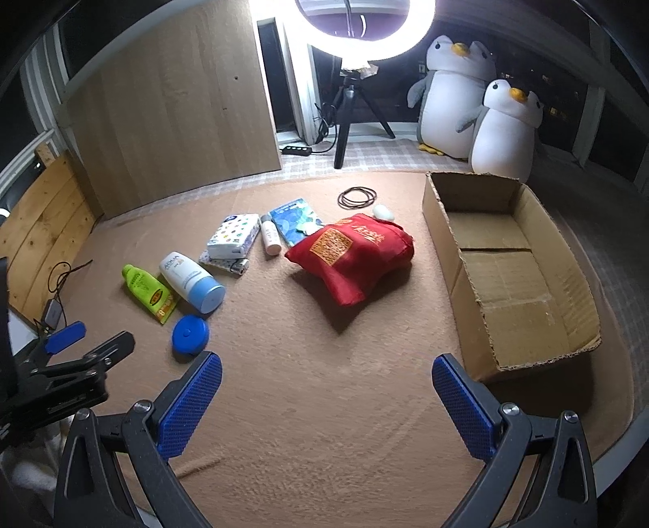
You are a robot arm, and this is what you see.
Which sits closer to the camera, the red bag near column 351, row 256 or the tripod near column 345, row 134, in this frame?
red bag
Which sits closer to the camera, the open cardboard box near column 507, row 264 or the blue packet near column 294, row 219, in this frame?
open cardboard box
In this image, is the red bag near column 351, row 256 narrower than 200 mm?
Yes.
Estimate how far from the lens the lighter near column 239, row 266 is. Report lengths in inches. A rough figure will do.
12
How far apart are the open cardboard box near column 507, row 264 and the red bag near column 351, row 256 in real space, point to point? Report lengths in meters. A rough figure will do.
0.21
